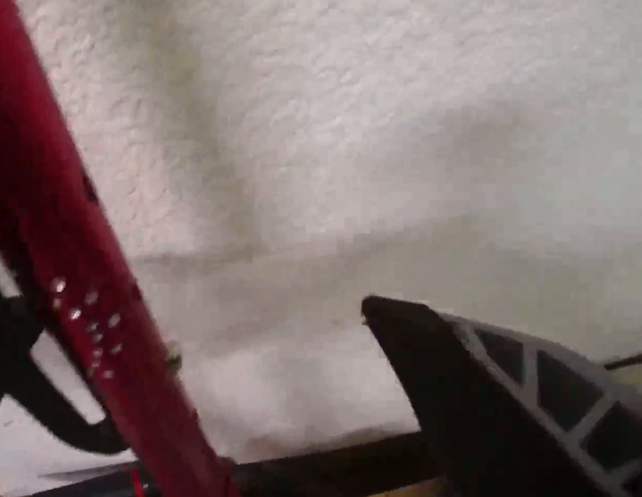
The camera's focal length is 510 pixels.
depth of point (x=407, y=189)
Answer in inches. 6.6 in
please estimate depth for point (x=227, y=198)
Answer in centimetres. 15.0 cm
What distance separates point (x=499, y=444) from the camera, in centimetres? 8.0 cm
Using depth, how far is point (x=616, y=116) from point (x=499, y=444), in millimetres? 129 mm
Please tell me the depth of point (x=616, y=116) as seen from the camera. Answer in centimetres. 16.5 cm
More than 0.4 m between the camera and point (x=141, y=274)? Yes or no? No
